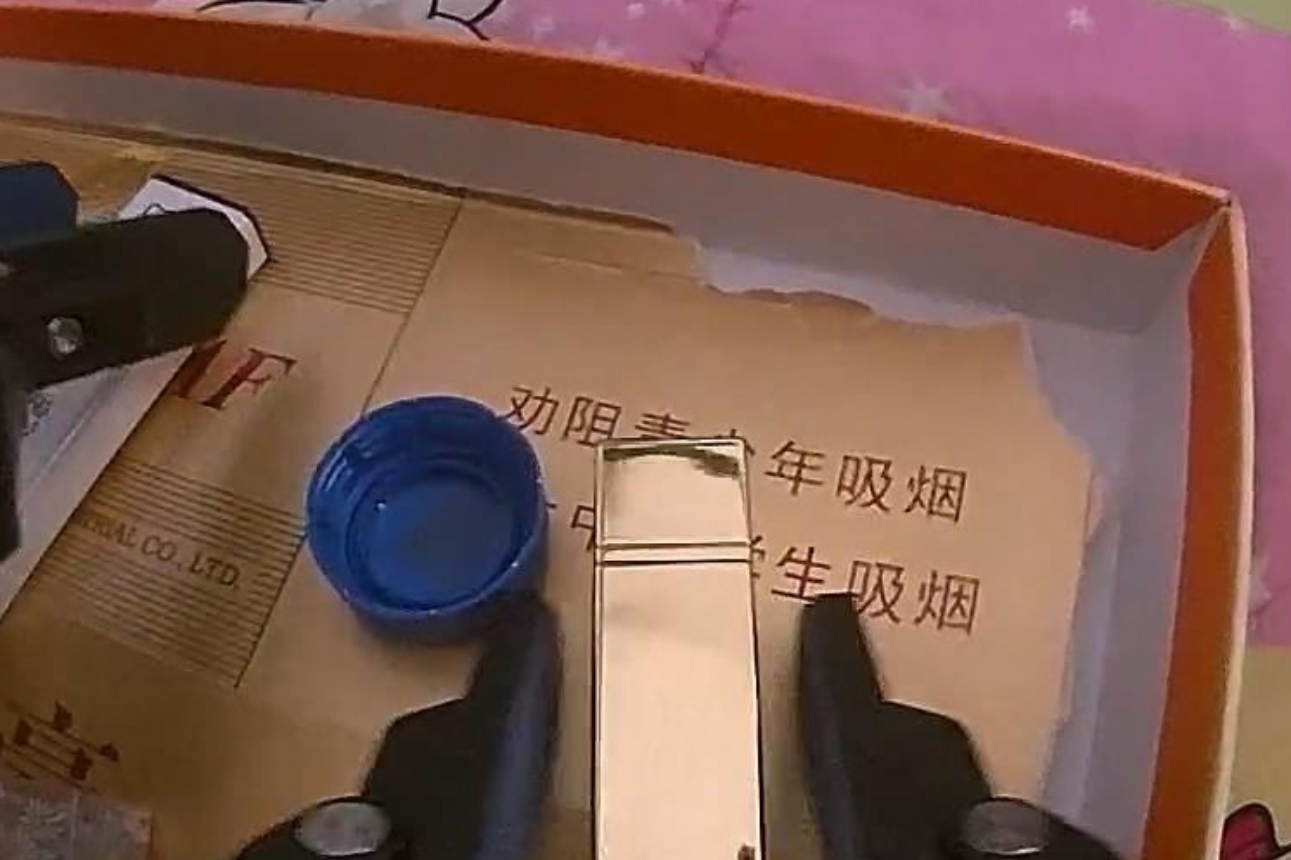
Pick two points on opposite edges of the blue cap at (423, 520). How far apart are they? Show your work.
Actual size ≈ 3.1 cm
Opposite edges: (337, 590), (525, 440)
Apparent size = √((525 − 337)² + (590 − 440)²) = 241 px
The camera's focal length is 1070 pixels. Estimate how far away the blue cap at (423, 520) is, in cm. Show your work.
Depth = focal length × actual size ÷ apparent size = 1070 × 3.1 ÷ 241 = 13.8 cm
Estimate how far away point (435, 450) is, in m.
0.13
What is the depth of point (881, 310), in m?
0.15
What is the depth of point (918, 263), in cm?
14.9
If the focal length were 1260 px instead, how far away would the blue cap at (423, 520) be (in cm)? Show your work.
Depth = focal length × actual size ÷ apparent size = 1260 × 3.1 ÷ 241 = 16.2 cm
